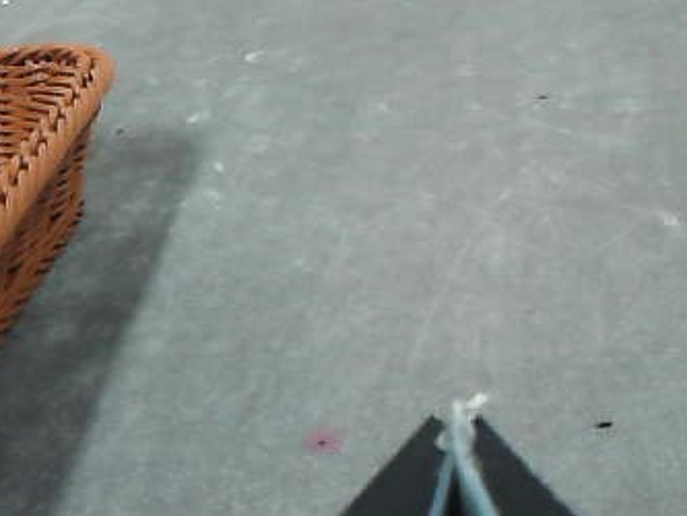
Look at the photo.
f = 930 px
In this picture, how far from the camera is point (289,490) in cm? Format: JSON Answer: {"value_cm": 28.2}
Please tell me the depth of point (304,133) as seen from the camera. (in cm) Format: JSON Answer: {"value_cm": 47.3}
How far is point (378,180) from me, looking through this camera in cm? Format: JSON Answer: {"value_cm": 42.6}
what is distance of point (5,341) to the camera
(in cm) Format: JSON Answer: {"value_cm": 36.2}
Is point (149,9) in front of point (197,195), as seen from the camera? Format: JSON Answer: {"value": false}
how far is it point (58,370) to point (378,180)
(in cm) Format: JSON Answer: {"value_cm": 16.0}
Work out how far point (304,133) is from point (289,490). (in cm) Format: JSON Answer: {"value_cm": 23.3}
